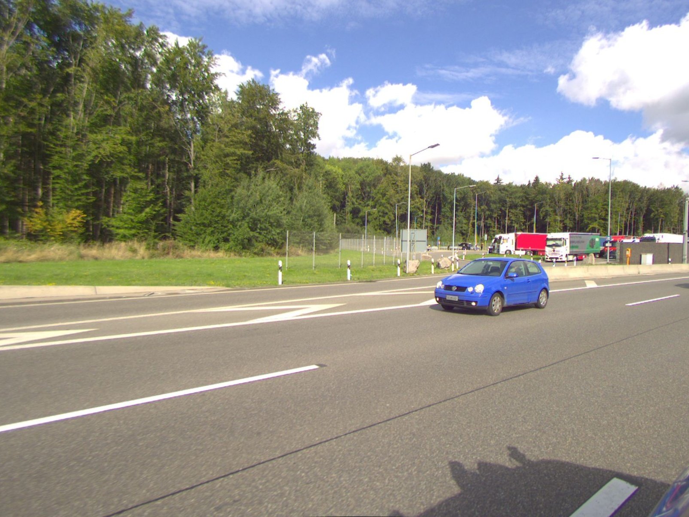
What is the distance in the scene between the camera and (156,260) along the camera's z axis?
2719cm

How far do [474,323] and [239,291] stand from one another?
33.8 ft

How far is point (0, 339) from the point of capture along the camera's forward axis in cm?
750

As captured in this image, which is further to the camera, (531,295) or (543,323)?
(531,295)

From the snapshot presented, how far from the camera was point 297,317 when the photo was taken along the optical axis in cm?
1003

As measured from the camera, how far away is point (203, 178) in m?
45.6

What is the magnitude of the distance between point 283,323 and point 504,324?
4.70 m

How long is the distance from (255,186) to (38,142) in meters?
21.8

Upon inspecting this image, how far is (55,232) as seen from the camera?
33391 millimetres

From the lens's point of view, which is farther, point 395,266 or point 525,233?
point 525,233

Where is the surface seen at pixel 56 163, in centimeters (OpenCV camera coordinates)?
(-2543, -813, 3860)

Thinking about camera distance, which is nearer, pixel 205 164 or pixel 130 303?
pixel 130 303

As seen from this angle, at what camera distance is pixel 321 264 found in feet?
97.7

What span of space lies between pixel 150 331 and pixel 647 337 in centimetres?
914

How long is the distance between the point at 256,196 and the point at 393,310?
30.4 metres

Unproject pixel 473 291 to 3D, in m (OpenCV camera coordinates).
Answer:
(3.24, 0.80, 10.60)

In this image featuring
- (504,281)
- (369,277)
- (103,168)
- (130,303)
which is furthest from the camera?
(103,168)

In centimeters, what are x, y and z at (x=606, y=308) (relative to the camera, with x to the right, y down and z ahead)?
(735, 135, 1177)

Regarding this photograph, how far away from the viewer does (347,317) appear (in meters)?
9.85

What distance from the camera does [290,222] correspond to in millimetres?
50360

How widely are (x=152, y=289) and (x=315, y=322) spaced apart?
9.21m

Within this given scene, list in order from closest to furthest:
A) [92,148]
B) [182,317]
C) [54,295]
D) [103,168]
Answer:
[182,317] → [54,295] → [92,148] → [103,168]

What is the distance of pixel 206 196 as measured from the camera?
3785 cm
